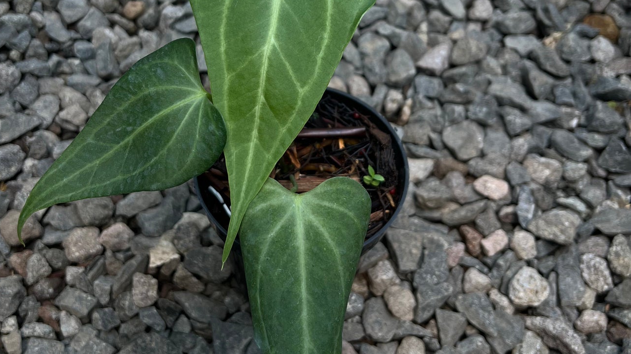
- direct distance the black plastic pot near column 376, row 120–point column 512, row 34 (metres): 0.178
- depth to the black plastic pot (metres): 0.638
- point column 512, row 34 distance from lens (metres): 0.770
